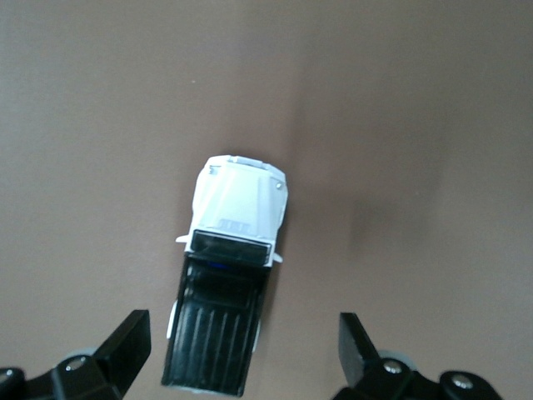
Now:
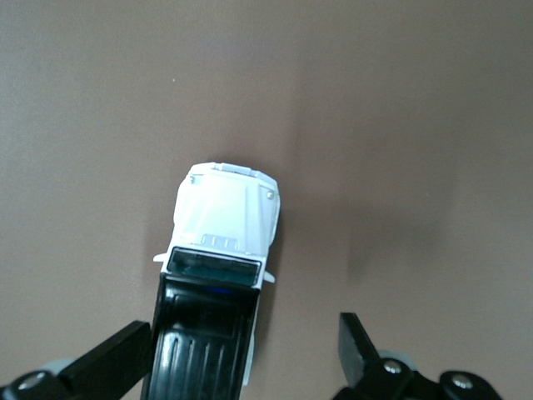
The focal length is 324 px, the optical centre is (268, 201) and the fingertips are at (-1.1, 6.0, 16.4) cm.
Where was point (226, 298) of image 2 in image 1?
[242, 274]
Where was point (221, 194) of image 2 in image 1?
[236, 184]
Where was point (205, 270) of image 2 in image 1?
[222, 250]
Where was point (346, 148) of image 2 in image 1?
[346, 144]
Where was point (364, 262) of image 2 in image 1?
[361, 248]
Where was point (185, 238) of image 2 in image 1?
[204, 222]
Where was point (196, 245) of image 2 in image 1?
[214, 228]
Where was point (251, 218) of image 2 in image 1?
[263, 206]
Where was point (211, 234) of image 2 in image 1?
[228, 219]
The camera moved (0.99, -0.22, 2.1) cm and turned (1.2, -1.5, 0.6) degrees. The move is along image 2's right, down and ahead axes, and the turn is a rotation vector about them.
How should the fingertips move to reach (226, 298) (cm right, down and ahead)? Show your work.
Match in image 1: (242, 274)
Lens distortion: small
Corrected for the turn = (242, 274) rotated by (-1.2, 1.5, -0.6) degrees = (251, 281)
Parallax in x = 251 - 226 = 25 px
Pixels from centre = 251 - 268 = -17 px
Depth = (focal length * move right - pixels from centre * move ahead) / parallax = (324 * 0.99 - (-17) * 2.1) / 25 = (320.76 - (-35.7)) / 25 = 356.46 / 25 = 14.3 cm
Right of the camera = (x - centre x) * depth / focal length = (226 - 268) * 14.3 / 324 = -1.9 cm
Down from the camera = (y - centre y) * depth / focal length = (298 - 201) * 14.3 / 324 = 4.3 cm
From the fingertips = (right, down, depth) - fingertips = (-1.9, 4.3, 14.3) - (-1.1, 6.0, 16.4) = (-0.8, -1.7, -2.1) cm
Would the fingertips close on that exact spot? no
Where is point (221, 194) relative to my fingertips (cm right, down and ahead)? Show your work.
Match in image 1: (236, 184)
Lens distortion: small
Corrected for the turn = (236, 184) rotated by (-1.2, 1.5, -0.6) degrees = (244, 191)
Parallax in x = 244 - 221 = 23 px
Pixels from centre = 244 - 268 = -24 px
Depth = (focal length * move right - pixels from centre * move ahead) / parallax = (324 * 0.99 - (-24) * 2.1) / 23 = (320.76 - (-50.4)) / 23 = 371.16 / 23 = 16.1 cm
Right of the camera = (x - centre x) * depth / focal length = (221 - 268) * 16.1 / 324 = -2.3 cm
Down from the camera = (y - centre y) * depth / focal length = (194 - 201) * 16.1 / 324 = -0.3 cm
From the fingertips = (right, down, depth) - fingertips = (-2.3, -0.3, 16.1) - (-1.1, 6.0, 16.4) = (-1.2, -6.3, -0.3) cm
Would the fingertips close on that exact spot? no
